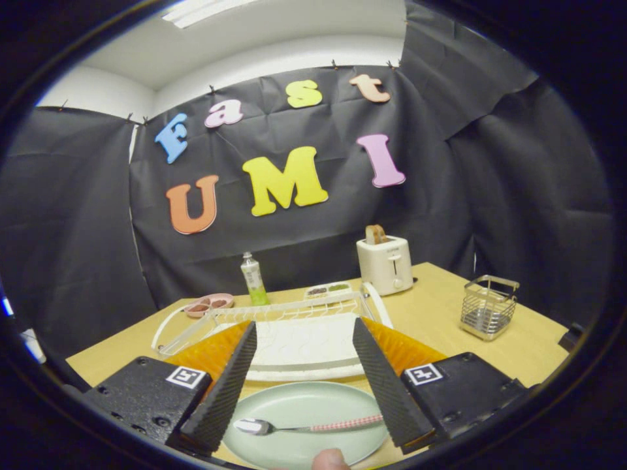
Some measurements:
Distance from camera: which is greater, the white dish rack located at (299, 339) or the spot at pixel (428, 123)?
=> the spot at pixel (428, 123)
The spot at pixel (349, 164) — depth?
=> 91.3 cm
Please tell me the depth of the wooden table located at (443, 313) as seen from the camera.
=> 35.3 cm
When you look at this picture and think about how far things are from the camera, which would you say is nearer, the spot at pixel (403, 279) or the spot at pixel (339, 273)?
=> the spot at pixel (403, 279)
